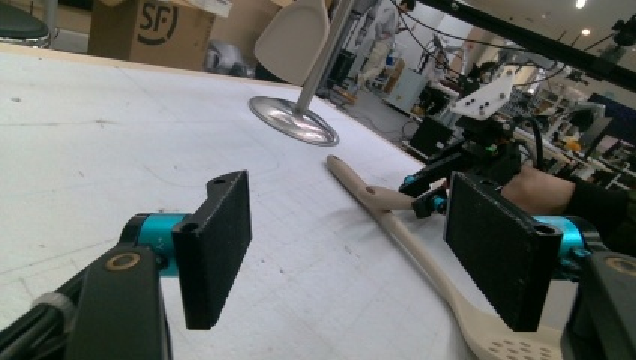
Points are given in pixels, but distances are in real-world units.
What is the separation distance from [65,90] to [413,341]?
0.352 m

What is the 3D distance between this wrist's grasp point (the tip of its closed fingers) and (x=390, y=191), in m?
0.223

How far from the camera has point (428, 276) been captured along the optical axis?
29.1cm

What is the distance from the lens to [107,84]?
0.331 meters

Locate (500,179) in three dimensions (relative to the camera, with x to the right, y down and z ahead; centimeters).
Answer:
(19.7, 0.0, 35.1)

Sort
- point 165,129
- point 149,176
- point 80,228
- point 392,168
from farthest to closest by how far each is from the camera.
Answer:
point 392,168 → point 165,129 → point 149,176 → point 80,228

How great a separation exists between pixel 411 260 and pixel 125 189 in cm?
24.4

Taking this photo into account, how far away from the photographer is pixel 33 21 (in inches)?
36.24

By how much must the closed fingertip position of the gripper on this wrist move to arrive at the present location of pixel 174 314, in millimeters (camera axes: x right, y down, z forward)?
(-81, 60, 48)

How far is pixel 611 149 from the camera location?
435.5cm

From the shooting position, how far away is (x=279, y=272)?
0.711 ft

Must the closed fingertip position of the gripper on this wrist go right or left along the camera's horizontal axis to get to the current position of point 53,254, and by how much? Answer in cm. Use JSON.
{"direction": "left", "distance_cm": 14.0}

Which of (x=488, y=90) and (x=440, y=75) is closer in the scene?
(x=488, y=90)

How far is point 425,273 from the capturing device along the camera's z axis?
0.295 meters

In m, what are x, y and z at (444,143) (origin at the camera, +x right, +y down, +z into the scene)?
(1.175, -0.338, 3.015)

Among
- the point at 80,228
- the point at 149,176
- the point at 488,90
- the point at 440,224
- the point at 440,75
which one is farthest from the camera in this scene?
the point at 440,75

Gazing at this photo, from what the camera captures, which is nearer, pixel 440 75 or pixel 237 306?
pixel 237 306

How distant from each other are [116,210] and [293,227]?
4.94 inches

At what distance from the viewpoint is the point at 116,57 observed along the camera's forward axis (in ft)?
5.232

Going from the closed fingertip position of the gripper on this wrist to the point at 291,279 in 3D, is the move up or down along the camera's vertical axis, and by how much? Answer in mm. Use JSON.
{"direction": "down", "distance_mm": 59}

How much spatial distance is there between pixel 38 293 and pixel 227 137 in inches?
9.17

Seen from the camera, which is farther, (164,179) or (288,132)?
(288,132)

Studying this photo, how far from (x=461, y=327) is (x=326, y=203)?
156 mm

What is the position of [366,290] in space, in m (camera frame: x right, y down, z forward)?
(0.036, 0.082, 0.241)

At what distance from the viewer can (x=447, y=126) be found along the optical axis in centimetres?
300.9

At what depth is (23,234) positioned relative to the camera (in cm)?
16.1

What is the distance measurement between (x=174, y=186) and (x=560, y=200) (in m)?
0.409
